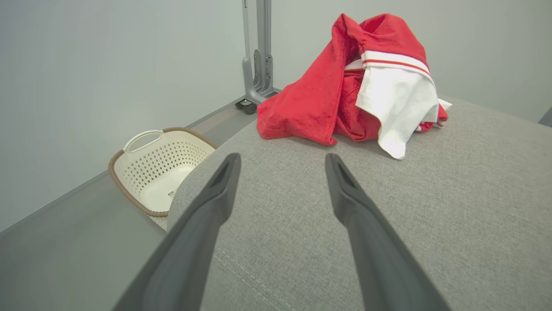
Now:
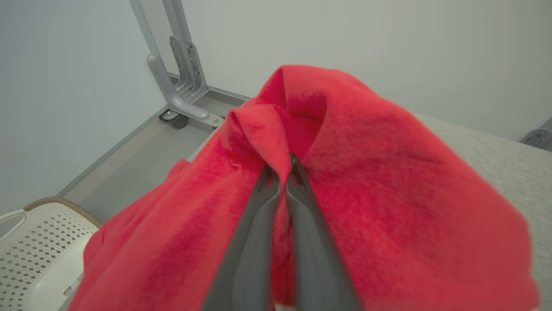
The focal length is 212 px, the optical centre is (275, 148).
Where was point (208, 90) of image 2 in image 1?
[273, 91]
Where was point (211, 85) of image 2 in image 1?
[276, 87]
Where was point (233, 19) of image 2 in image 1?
[306, 38]
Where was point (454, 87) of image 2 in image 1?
[461, 92]
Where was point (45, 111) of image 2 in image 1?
[183, 76]
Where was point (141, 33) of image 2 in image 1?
[243, 42]
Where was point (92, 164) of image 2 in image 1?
[193, 122]
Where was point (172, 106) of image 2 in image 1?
[248, 96]
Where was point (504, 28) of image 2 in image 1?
[492, 50]
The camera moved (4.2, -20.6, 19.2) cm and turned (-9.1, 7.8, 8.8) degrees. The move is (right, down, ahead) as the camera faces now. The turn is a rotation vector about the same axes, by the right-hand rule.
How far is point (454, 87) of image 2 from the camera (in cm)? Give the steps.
Same point in image 1: (461, 92)
Lens distortion: too large to triangulate
Estimated depth ≈ 43.2 cm
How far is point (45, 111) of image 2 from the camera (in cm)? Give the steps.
Same point in image 1: (183, 76)
Lens distortion: too large to triangulate
Estimated depth ≈ 40.9 cm
